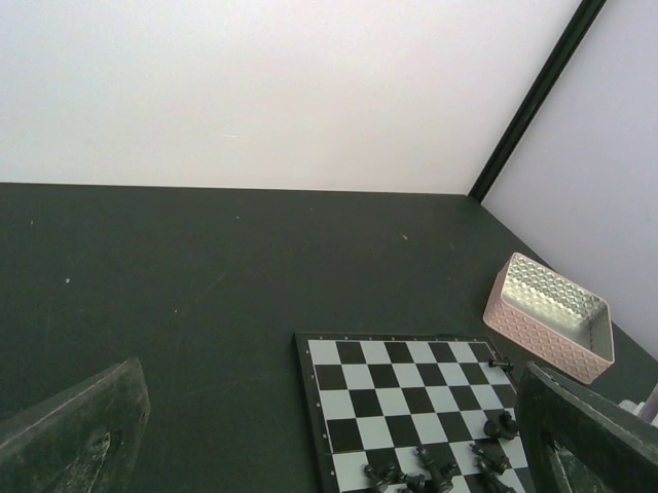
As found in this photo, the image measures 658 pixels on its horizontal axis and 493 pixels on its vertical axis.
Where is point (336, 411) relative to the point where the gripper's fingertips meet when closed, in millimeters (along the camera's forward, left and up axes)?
(302, -6, -127)

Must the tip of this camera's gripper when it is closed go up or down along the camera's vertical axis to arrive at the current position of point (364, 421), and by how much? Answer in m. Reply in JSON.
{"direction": "down", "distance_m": 0.137}

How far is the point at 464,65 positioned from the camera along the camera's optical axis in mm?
751

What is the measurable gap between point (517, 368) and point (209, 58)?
60.5 cm

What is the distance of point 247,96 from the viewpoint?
62.2cm

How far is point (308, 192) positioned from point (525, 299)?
0.43 m

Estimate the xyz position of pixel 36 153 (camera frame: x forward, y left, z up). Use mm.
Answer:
(554, 408, 134)

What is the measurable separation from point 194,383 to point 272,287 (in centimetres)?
16.8

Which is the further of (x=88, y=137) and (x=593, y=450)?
(x=88, y=137)

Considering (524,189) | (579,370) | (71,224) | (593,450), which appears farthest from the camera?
(524,189)

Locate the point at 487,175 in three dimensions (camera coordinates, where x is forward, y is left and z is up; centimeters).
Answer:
(97.3, -38.1, 18.1)

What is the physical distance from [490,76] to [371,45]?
0.29 metres

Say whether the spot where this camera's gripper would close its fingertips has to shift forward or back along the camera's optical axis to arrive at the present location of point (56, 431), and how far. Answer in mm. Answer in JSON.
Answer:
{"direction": "back", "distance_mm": 30}

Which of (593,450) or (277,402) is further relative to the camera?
(277,402)

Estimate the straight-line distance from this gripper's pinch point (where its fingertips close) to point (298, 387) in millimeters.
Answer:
348

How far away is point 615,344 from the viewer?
66.8 centimetres

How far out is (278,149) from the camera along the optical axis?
70.9 centimetres

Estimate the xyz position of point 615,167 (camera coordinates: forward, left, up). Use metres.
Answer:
(0.752, -0.537, 0.155)

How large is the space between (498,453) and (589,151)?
0.65 meters

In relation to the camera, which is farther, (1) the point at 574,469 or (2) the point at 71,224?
(2) the point at 71,224

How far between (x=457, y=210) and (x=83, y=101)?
711 millimetres

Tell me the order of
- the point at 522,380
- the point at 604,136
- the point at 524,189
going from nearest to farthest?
the point at 522,380 < the point at 604,136 < the point at 524,189

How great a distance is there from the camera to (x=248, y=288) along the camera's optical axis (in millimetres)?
513

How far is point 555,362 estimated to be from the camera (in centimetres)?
57.5

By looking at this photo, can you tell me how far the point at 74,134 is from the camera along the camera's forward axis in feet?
1.83

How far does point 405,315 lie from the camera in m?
0.56

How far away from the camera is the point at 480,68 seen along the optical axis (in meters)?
0.77
